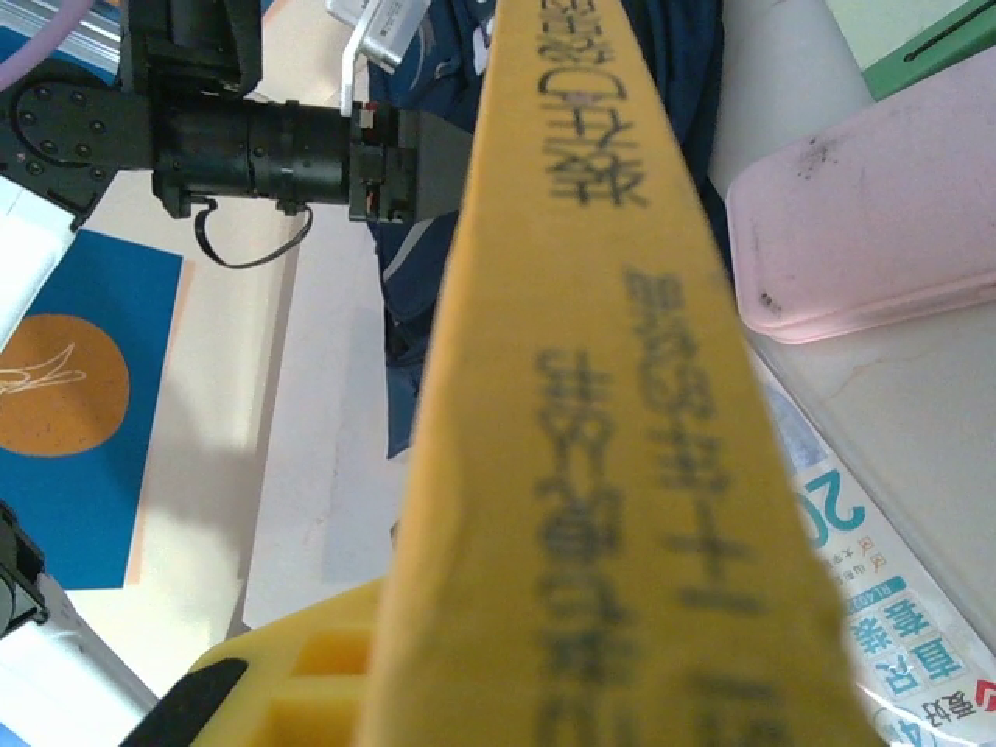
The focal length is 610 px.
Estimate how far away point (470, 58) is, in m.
0.459
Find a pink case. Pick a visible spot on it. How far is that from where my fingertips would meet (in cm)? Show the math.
Where the fingertips would meet: at (503, 592), depth ≈ 9.4 cm
Pink case: at (862, 226), depth ≈ 24.6 cm
Forward = object depth - fingertip depth = 24.6 - 9.4 = 15.2 cm
Right of the fingertips ≈ 14.8 cm
Down from the fingertips ≈ -9.3 cm
Total distance = sqrt(forward^2 + right^2 + down^2) = sqrt(15.2^2 + 14.8^2 + (-9.3)^2) = 23.2 cm
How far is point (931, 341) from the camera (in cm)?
24.5
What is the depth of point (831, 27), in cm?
30.4
